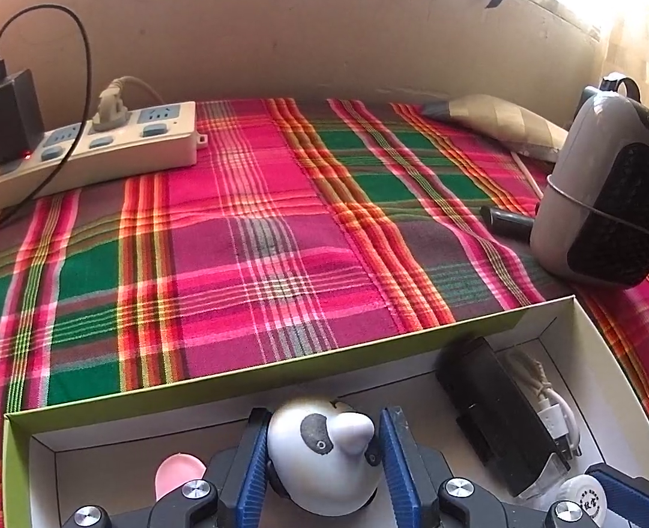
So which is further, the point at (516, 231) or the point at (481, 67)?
The point at (481, 67), I'd say.

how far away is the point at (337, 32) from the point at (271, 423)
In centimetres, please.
Around 40.5 cm, point to point.

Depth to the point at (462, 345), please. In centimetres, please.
Roughly 13.3 cm from the viewpoint.

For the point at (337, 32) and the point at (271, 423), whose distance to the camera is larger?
My answer is the point at (337, 32).

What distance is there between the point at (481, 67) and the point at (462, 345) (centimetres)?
Approximately 44.2 cm.

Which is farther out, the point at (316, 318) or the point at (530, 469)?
Probably the point at (316, 318).

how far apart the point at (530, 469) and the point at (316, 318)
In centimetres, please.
The distance is about 11.1 cm.

